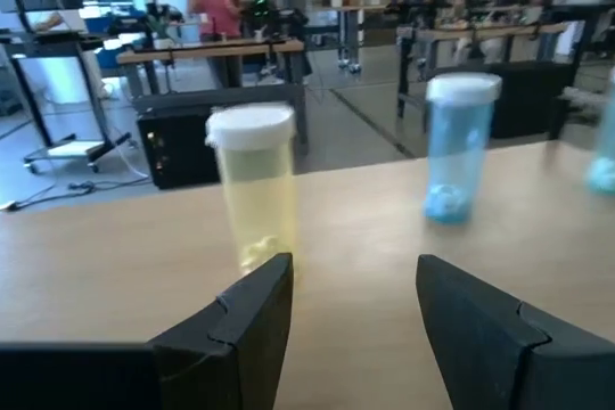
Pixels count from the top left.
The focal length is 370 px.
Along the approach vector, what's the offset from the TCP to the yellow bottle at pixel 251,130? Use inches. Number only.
0.6

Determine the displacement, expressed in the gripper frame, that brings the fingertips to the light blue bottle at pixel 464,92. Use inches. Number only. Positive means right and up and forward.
[1.7, 1.9, 2.2]

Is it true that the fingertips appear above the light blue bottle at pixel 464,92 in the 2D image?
no

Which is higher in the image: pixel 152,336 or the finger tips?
the finger tips

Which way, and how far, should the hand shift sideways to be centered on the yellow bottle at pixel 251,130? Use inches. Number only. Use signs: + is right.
-1.3

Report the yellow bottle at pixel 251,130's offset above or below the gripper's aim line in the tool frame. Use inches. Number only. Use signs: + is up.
1.5

